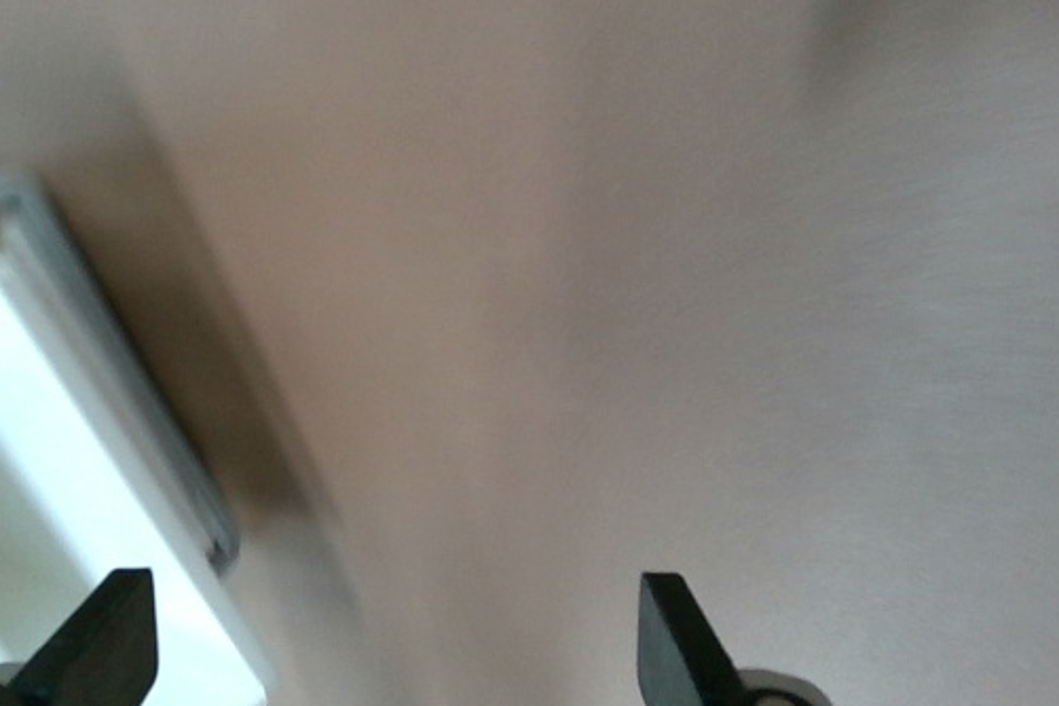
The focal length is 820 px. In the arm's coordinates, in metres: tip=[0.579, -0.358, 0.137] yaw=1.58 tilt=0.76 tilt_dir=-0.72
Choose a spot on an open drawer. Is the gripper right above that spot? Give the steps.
Open drawer: at (1, 468)
Going straight down, the gripper lands at: (652, 273)
Gap right in the picture ≈ -0.321 m
Gap up in the picture ≈ -0.188 m
Picture right, in the arm's axes = (cos(yaw), sin(yaw)) = (cos(1.58), sin(1.58)) = (-0.009, 1.000)
Picture up, in the arm's axes = (-sin(yaw), cos(yaw)) = (-1.000, -0.009)
Move = gap right * picture right + gap up * picture up = -0.321 * (-0.009, 1.000) + (-0.188) * (-1.000, -0.009) = (0.191, -0.319) m
Goal = tip + move = (0.579, -0.358) + (0.191, -0.319) = (0.770, -0.677) m
Length of the move = sqrt(0.191^2 + (-0.319)^2) = 0.372 m
Lined up (within 0.02 m)? 0.372 >= 0.02, so no
